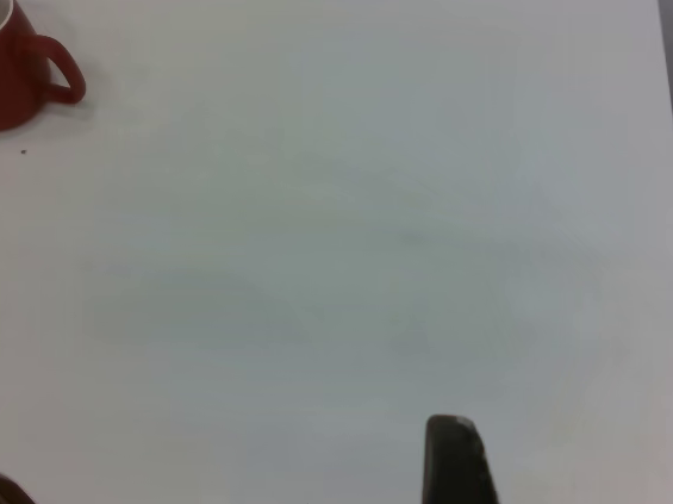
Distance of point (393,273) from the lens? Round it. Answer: 53 cm
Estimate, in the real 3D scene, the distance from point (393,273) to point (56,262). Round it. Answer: 24 cm
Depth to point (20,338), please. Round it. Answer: 49 cm
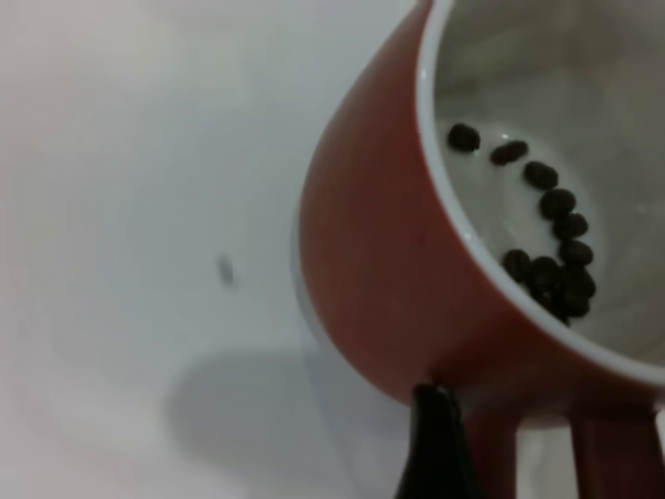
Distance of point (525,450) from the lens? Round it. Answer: 19 cm
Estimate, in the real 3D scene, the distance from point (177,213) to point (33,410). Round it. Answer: 6 cm
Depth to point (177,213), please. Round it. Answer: 18 cm
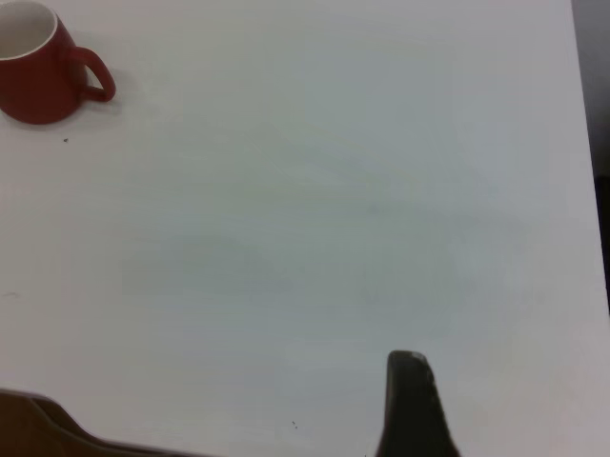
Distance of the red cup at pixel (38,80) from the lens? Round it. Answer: 53 cm
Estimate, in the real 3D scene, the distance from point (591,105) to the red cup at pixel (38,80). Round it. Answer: 76 cm
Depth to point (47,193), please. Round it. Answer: 54 cm
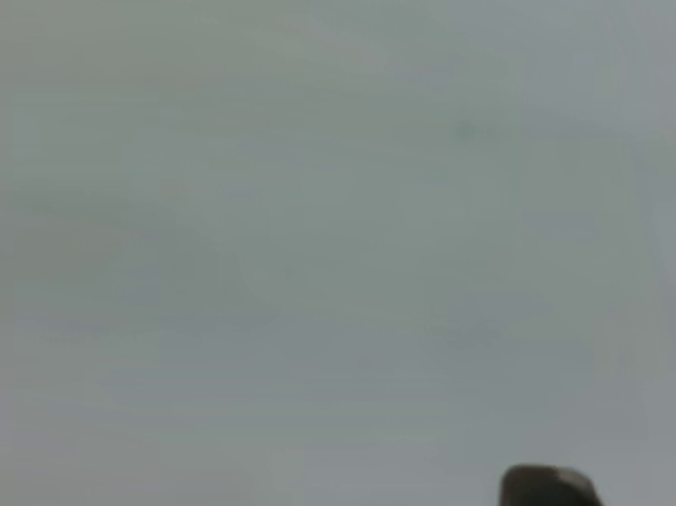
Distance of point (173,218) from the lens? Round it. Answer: 52 cm
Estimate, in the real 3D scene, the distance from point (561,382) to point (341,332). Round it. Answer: 8 cm
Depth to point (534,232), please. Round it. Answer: 53 cm
